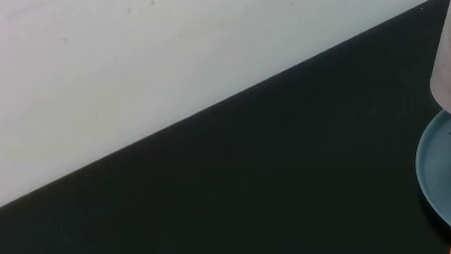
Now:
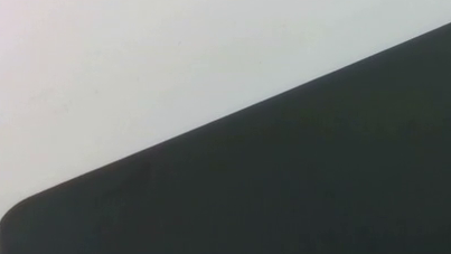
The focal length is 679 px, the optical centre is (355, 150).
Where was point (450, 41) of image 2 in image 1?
[321, 82]
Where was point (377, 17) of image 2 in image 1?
[237, 58]
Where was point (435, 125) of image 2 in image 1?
[306, 196]
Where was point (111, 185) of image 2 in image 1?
out of view
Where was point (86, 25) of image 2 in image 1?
out of view
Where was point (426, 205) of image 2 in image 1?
out of view
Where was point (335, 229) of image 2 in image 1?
out of view
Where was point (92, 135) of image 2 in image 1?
out of view
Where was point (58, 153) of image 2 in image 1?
out of view
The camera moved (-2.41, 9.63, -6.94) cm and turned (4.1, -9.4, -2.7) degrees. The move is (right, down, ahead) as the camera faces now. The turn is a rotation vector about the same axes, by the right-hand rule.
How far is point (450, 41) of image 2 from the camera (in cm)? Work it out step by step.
Match in image 1: (321, 82)
Lens distortion: small
Corrected for the turn = (321, 82) rotated by (-4.1, 9.4, 2.7) degrees = (435, 132)
Disparity in y = 132 - 41 = 91 px
Pixels from centre = 132 - 150 = -18 px
Depth = (focal length · move down - pixels from centre · move ahead) / disparity = (679 · 9.63 - (-18) · (-6.94)) / 91 = (6538.77 - 124.92) / 91 = 6413.85 / 91 = 70.5 cm
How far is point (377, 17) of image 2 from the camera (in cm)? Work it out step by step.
Match in image 1: (237, 58)
Lens distortion: small
Corrected for the turn = (237, 58) rotated by (-4.1, 9.4, 2.7) degrees = (353, 105)
Disparity in y = 105 - 17 = 88 px
Pixels from centre = 105 - 150 = -45 px
Depth = (focal length · move down - pixels from centre · move ahead) / disparity = (679 · 9.63 - (-45) · (-6.94)) / 88 = (6538.77 - 312.3) / 88 = 6226.47 / 88 = 70.8 cm
